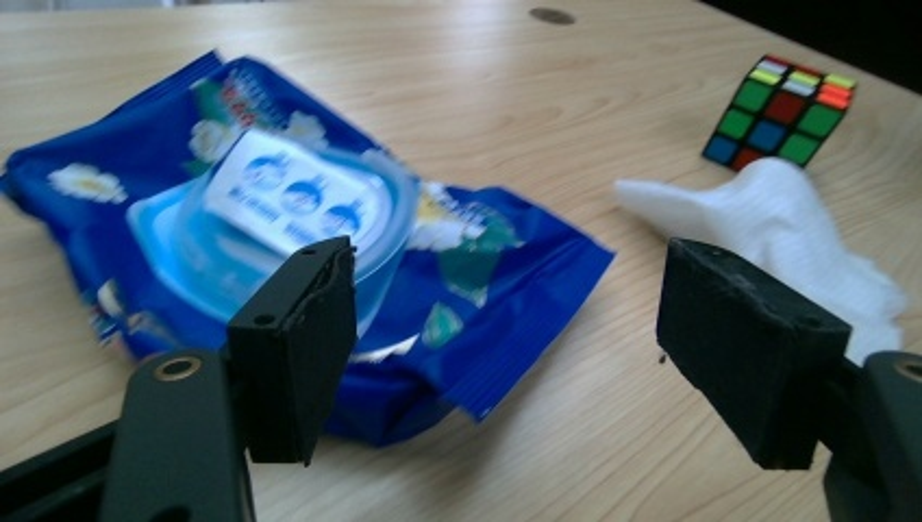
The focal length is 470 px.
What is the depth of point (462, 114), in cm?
31.4
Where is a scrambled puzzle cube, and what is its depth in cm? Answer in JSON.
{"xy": [792, 101], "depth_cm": 27.1}
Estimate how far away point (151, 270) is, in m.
0.164
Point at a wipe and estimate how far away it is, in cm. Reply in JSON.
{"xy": [759, 216], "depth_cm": 20.7}
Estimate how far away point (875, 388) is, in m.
0.059
